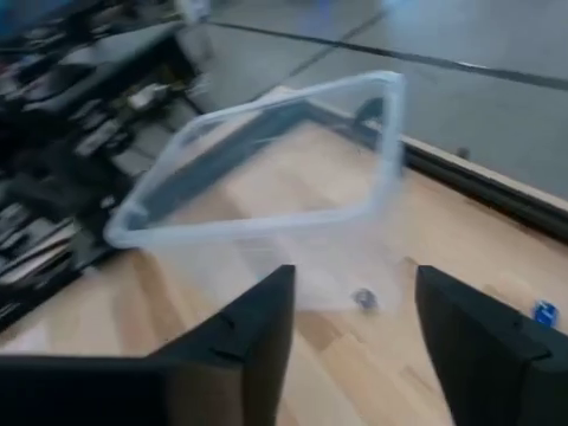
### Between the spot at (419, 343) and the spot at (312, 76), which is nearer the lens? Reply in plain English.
From the camera's viewpoint, the closer of the spot at (312, 76) and the spot at (419, 343) is the spot at (419, 343).

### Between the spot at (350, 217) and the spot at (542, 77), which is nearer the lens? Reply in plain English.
From the camera's viewpoint, the closer of the spot at (542, 77) and the spot at (350, 217) is the spot at (350, 217).

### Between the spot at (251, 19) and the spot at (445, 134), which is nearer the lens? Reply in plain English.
From the camera's viewpoint, the closer of the spot at (445, 134) and the spot at (251, 19) is the spot at (445, 134).

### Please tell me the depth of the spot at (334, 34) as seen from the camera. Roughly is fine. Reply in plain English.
From the viewpoint of this photo, the spot at (334, 34) is 3.3 m away.

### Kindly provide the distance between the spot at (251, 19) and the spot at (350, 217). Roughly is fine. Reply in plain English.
The distance of the spot at (251, 19) from the spot at (350, 217) is about 5.1 m.

